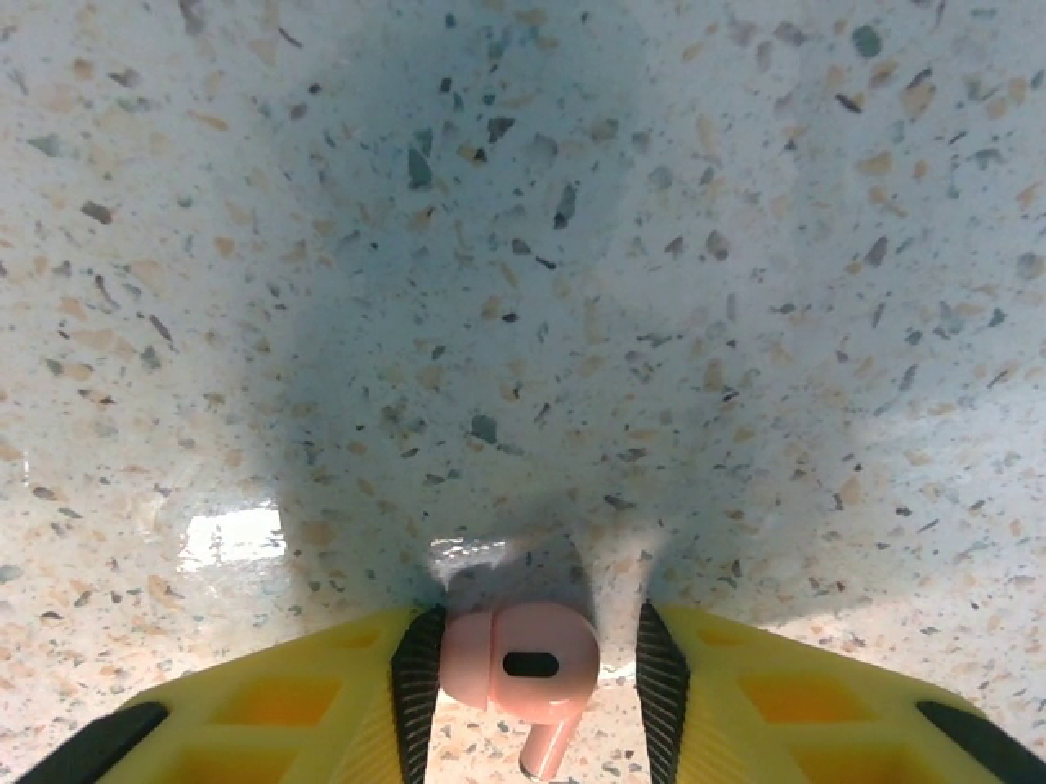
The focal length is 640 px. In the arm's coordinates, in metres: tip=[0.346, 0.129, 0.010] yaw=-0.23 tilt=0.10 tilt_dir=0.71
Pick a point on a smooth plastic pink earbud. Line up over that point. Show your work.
Smooth plastic pink earbud: at (525, 660)
Spot straight below the gripper: (534, 636)
Error right in the image ≈ -0.002 m
Error up in the image ≈ 0.003 m
Image right, in the arm's axes = (cos(yaw), sin(yaw)) = (cos(-0.23), sin(-0.23)) = (0.974, -0.228)
Image up, in the arm's axes = (-sin(yaw), cos(yaw)) = (0.228, 0.974)
Move = error right × image right + error up × image up = -0.002 × (0.974, -0.228) + 0.003 × (0.228, 0.974) = (-0.001, 0.003) m
Target = tip + move = (0.346, 0.129) + (-0.001, 0.003) = (0.345, 0.132) m
Length of the move = √((-0.001)² + 0.003²) = 0.003 m
Lined up already (within 0.02 m)? 0.003 < 0.02, so yes
